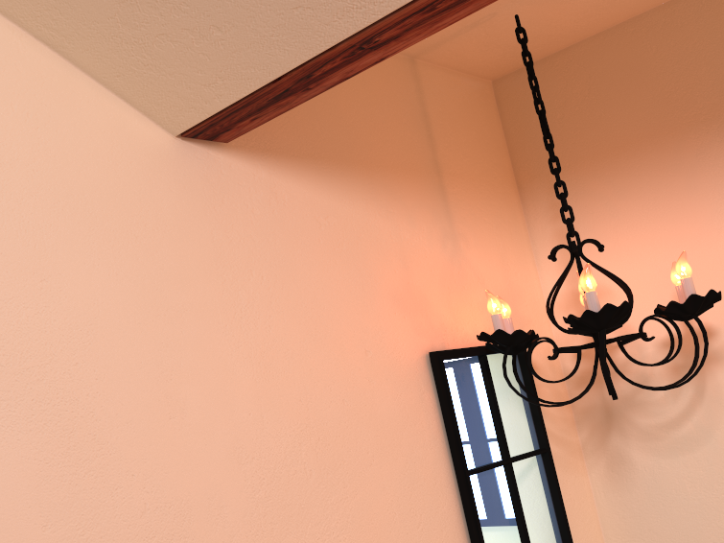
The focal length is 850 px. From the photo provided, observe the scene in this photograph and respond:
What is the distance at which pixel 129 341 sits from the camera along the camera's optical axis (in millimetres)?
1544

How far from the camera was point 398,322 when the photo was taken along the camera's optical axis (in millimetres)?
2140

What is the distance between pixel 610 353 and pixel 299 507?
1223 millimetres

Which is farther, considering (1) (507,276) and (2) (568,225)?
(1) (507,276)

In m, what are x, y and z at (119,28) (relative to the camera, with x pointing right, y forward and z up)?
(-0.44, 1.53, 0.44)

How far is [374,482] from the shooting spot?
75.9 inches

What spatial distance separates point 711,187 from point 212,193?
1398 millimetres

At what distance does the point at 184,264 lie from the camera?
1.69m

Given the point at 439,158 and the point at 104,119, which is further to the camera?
the point at 439,158

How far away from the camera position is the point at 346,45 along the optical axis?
1479 millimetres

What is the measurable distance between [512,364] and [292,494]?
804 millimetres

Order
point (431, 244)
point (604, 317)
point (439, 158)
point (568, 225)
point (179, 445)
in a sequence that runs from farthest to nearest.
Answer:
point (439, 158), point (431, 244), point (568, 225), point (604, 317), point (179, 445)

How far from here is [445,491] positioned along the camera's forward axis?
211 centimetres

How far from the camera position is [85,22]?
1532mm

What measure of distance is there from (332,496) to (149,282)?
0.62m

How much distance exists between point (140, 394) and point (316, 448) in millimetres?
453

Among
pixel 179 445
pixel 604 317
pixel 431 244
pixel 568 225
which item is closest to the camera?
pixel 179 445

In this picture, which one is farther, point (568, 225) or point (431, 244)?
point (431, 244)

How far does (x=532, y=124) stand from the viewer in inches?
108

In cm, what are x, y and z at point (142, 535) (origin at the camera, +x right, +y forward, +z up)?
(-39, 146, -47)

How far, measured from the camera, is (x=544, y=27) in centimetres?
250

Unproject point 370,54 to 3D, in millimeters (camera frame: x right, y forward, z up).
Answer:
(14, 1534, 386)

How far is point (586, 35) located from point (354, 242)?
1077 mm
